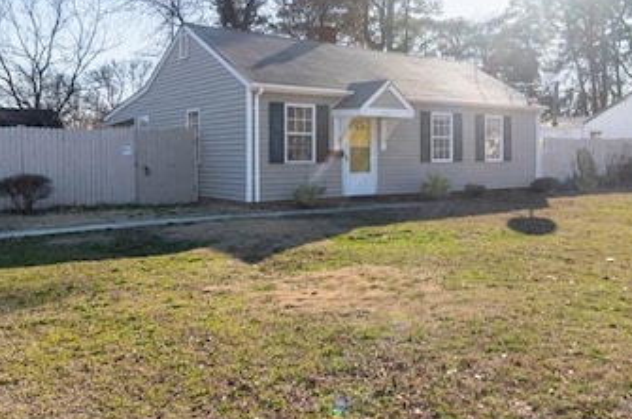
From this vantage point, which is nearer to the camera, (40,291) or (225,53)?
(40,291)

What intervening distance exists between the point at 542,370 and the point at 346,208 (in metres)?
10.1

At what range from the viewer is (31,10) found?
29.9 m

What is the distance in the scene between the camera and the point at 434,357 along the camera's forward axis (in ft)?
14.0

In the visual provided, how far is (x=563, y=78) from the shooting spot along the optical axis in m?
40.9

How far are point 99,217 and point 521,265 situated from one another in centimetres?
831

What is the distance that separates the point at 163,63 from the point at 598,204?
11993 millimetres

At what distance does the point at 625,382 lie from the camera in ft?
11.9

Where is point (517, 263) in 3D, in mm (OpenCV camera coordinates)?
(2370, 637, 7284)

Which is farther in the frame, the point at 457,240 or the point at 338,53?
the point at 338,53

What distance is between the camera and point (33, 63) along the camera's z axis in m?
30.4

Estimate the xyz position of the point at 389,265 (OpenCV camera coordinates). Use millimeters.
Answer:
(879, 646, 7514)

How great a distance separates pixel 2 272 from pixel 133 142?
7.83 m

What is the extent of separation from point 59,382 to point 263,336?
1338mm

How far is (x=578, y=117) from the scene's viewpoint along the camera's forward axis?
4082cm

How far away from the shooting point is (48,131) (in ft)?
47.4

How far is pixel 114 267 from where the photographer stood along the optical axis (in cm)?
802

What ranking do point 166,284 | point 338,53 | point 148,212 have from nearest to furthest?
1. point 166,284
2. point 148,212
3. point 338,53

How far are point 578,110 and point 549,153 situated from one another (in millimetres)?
23626

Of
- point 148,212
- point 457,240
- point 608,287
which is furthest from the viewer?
point 148,212

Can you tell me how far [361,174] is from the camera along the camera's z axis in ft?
51.5

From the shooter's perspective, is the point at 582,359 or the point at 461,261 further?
the point at 461,261

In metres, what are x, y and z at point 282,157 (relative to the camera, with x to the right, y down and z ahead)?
(-0.72, -1.18, 14.46)
